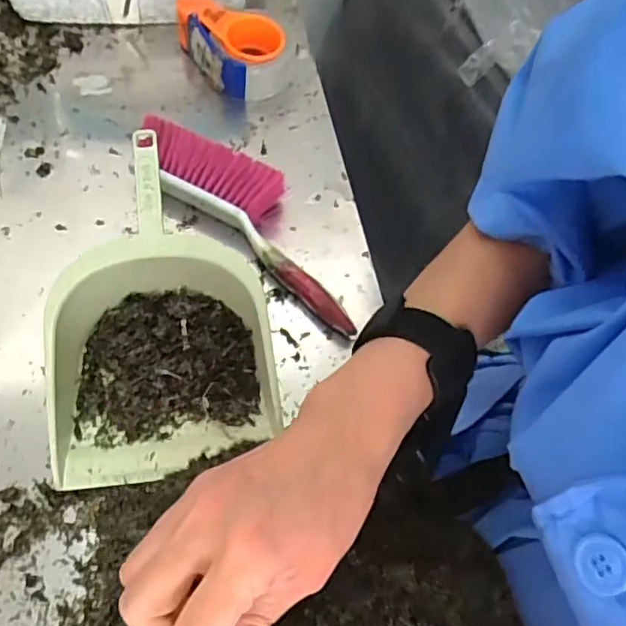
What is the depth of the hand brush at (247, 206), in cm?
67.8
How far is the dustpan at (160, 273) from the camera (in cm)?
60.9
